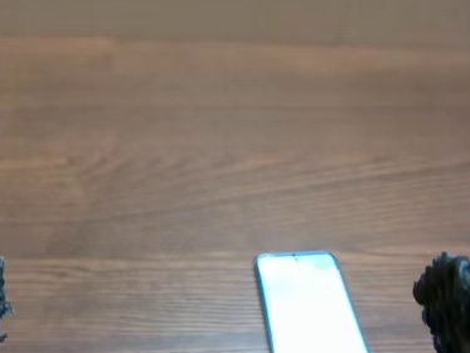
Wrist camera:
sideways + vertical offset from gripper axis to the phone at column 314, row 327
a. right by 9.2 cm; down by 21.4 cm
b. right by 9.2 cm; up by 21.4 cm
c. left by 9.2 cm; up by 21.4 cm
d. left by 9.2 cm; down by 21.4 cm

a

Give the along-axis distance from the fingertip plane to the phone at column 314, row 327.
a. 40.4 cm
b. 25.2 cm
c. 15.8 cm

c

